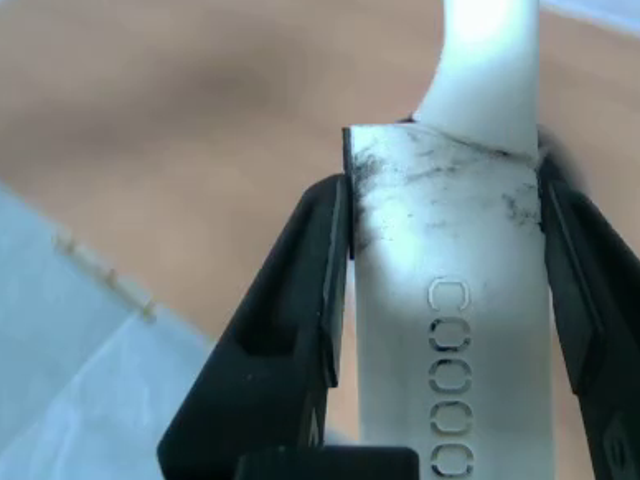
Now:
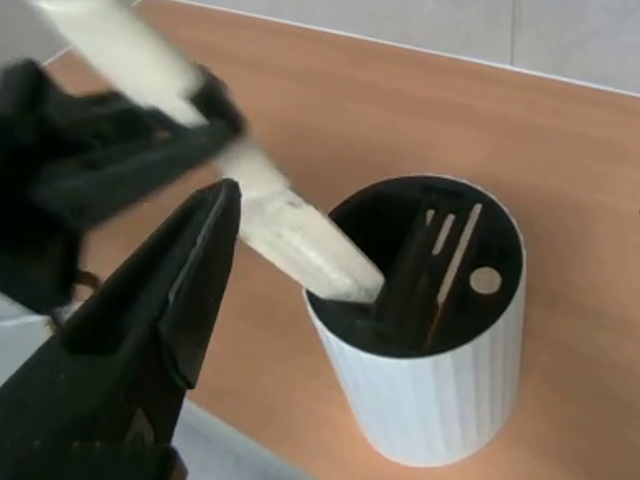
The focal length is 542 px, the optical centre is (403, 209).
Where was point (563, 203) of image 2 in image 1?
[599, 155]
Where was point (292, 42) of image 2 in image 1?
out of view
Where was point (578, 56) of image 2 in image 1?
out of view
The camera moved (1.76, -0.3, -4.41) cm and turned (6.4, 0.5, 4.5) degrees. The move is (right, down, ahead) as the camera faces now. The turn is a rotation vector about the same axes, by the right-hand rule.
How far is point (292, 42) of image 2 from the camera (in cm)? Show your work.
Match in image 1: out of view, so can't triangulate
Depth ≈ 92.3 cm
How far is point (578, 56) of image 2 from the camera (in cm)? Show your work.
Match in image 1: out of view, so can't triangulate
Depth ≈ 70.2 cm
